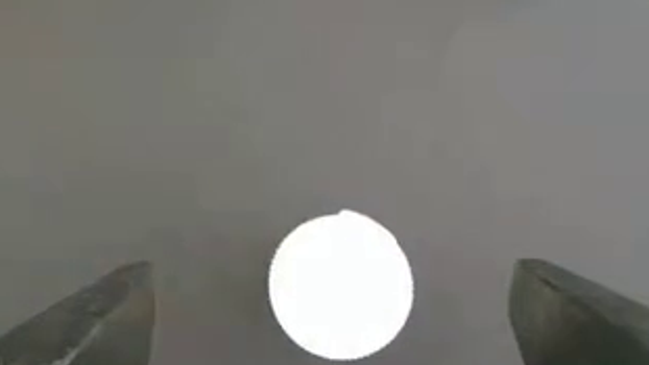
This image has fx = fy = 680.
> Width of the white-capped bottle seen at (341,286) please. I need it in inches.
Best guess: 1.1 inches.
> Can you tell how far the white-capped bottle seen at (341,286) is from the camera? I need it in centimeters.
Depth: 12.7 centimeters.
